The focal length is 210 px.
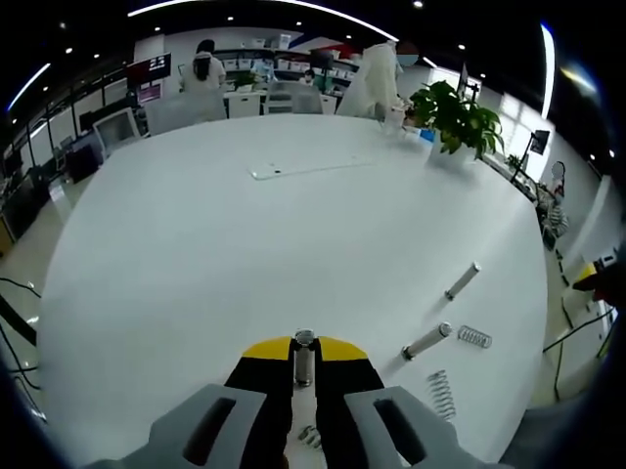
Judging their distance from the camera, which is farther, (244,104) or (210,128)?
(244,104)

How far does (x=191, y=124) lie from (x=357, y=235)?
41.36 inches

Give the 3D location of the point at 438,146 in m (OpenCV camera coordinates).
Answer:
(0.466, -0.350, 0.570)

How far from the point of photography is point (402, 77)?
3.934 meters

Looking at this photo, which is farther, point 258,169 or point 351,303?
point 258,169

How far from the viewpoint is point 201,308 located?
17.2cm

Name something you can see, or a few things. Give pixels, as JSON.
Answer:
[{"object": "spring", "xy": [310, 436]}]

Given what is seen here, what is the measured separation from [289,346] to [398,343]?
12.7 centimetres

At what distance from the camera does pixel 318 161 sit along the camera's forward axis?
0.435 metres

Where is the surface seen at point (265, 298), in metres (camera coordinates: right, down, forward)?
(-0.041, 0.052, 0.190)

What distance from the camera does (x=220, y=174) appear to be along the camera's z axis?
35.5 centimetres

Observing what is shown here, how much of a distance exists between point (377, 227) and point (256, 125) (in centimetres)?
61.6

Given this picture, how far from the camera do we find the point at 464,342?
6.53 inches

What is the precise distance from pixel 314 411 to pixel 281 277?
0.135 meters

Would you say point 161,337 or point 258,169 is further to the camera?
point 258,169

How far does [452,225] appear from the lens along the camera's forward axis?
0.331 metres

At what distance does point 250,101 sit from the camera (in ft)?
6.981

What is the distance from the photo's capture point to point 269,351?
0.298 ft
